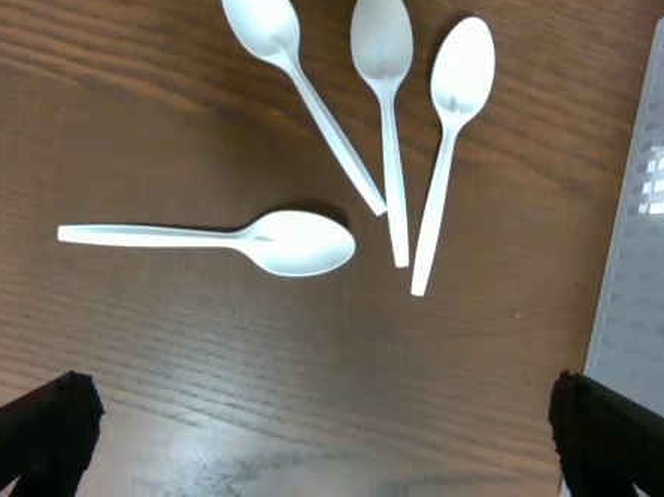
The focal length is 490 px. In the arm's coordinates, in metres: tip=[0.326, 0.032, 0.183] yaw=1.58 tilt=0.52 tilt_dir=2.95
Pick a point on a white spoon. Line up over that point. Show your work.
White spoon: at (297, 244)
Where the gripper would land: (280, 301)
Gap right in the image ≈ 0.008 m
Gap up in the image ≈ 0.035 m
Image right, in the arm's axes = (cos(yaw), sin(yaw)) = (cos(1.58), sin(1.58)) = (-0.009, 1.000)
Image up, in the arm's axes = (-sin(yaw), cos(yaw)) = (-1.000, -0.009)
Move = gap right × image right + gap up × image up = 0.008 × (-0.009, 1.000) + 0.035 × (-1.000, -0.009) = (-0.035, 0.008) m
Target = tip + move = (0.326, 0.032) + (-0.035, 0.008) = (0.291, 0.040) m
Distance to move = √((-0.035)² + 0.008²) = 0.036 m
Lined up before the move (within 0.02 m)? 0.036 ≥ 0.02, so no
